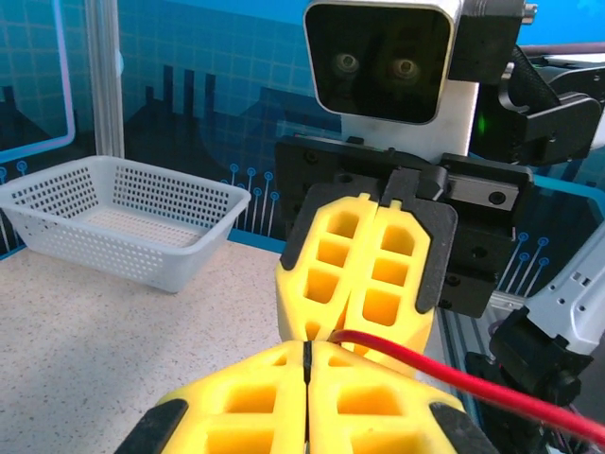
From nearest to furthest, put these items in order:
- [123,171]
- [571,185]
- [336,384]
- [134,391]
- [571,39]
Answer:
[336,384]
[134,391]
[571,39]
[571,185]
[123,171]

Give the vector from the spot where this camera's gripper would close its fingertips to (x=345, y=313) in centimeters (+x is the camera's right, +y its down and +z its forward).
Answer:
(1.2, -0.8, 1.7)

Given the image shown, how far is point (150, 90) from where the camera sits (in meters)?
0.712

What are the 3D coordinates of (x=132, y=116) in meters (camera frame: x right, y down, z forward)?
(-0.344, -0.222, 0.742)

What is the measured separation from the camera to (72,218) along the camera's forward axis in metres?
0.682

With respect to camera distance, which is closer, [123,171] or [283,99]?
[283,99]

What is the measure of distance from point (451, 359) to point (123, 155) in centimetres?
73.3

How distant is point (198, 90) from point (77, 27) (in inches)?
8.79

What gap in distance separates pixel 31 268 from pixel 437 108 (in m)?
0.656

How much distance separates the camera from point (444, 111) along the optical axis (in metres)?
0.127

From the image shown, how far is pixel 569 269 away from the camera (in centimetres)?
39.2

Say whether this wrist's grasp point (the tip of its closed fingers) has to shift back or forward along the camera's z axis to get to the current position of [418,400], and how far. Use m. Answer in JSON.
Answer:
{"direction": "back", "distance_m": 0.030}

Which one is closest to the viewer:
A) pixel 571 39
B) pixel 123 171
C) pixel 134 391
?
pixel 134 391

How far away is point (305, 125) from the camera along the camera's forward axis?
0.681m

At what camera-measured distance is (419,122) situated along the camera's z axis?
0.406 ft

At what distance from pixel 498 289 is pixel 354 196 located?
715 mm

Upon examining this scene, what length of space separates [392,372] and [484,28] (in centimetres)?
9.1

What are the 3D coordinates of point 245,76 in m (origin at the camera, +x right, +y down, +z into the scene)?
(-0.104, -0.273, 0.667)

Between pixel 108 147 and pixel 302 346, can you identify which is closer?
pixel 302 346

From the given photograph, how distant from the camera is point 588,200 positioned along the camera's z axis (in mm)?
626

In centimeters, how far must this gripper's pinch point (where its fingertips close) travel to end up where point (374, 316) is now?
2.9

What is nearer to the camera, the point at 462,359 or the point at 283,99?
the point at 462,359

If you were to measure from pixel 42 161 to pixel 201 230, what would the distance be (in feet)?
0.975

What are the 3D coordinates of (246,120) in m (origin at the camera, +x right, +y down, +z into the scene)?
(-0.107, -0.201, 0.700)

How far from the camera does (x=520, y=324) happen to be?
0.412 m

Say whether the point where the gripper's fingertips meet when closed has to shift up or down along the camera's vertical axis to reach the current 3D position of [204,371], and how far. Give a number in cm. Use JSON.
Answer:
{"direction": "down", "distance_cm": 14.5}

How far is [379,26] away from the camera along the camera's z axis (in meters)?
0.103
